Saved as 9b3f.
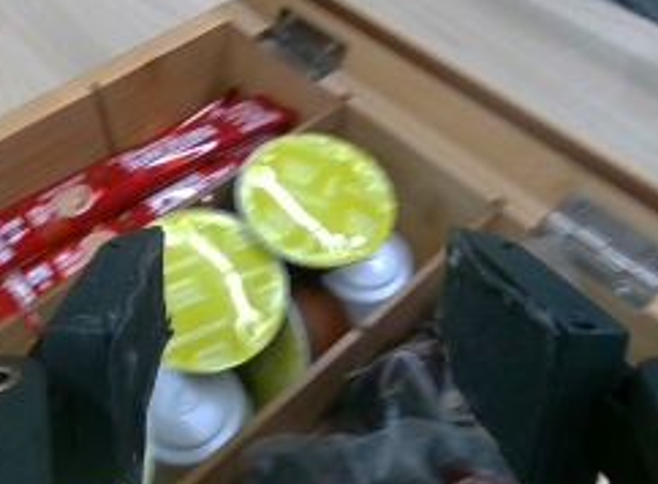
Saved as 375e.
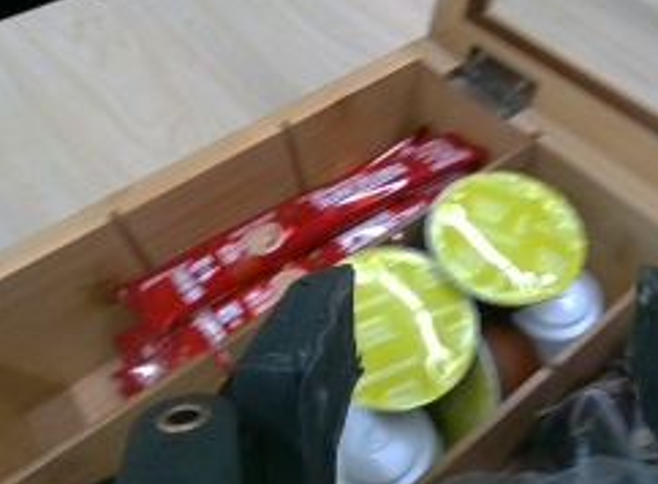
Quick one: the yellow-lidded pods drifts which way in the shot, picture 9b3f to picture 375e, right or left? right
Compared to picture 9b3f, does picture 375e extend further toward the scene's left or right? left
